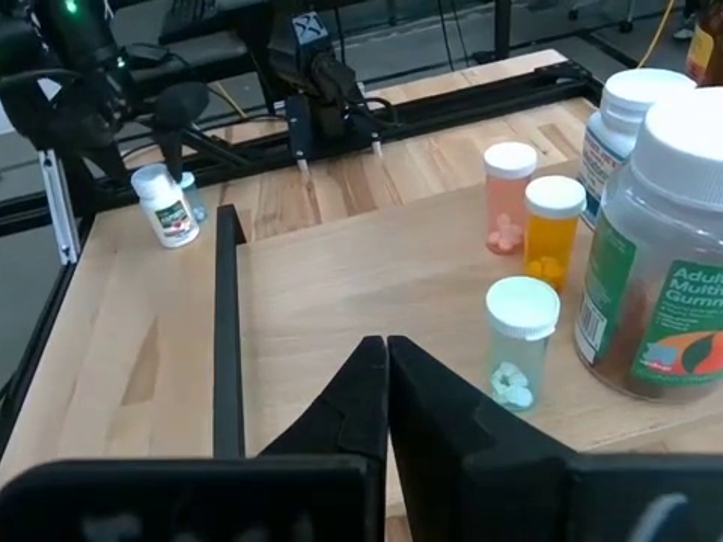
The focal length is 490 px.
Depth estimate for the surface at (x=511, y=273), please. A rough figure will do. Spell it out. Answer: two hundred seventy-nine millimetres
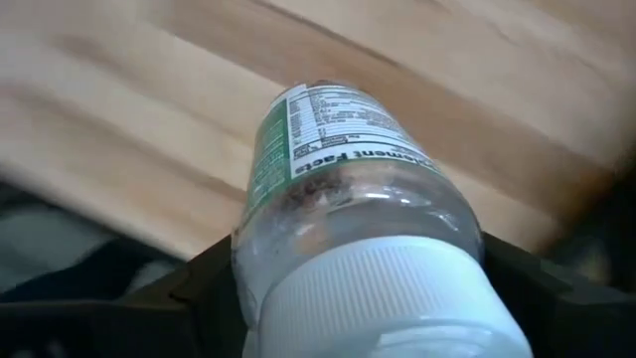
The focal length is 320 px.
Depth estimate for the surface at (x=420, y=71), please. A rough figure will do. Spell it out. Answer: one hundred ninety-five millimetres
